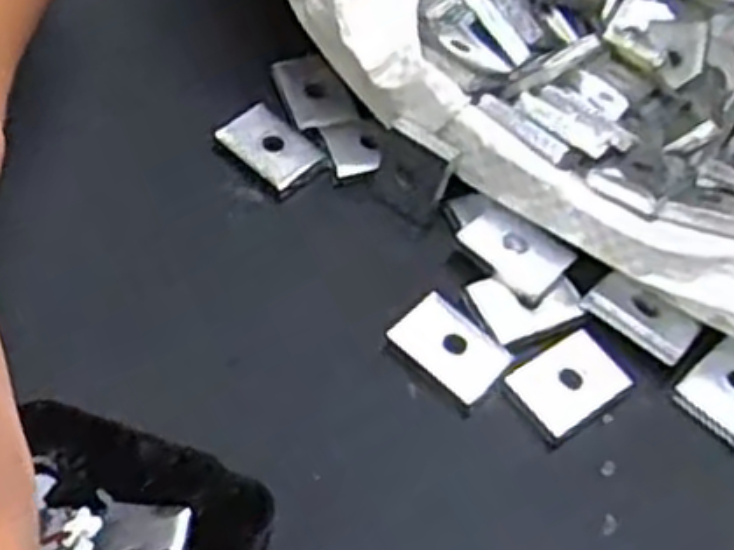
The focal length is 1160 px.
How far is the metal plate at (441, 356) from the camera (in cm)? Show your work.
Opposite edges: (405, 314), (494, 386)
Real size ≈ 2.9 cm
Size in pixels = sqrt((494 - 405)^2 + (386 - 314)^2) = 114 px
Depth = focal length * real size / size in pixels = 1160 * 2.9 / 114 = 29.5 cm
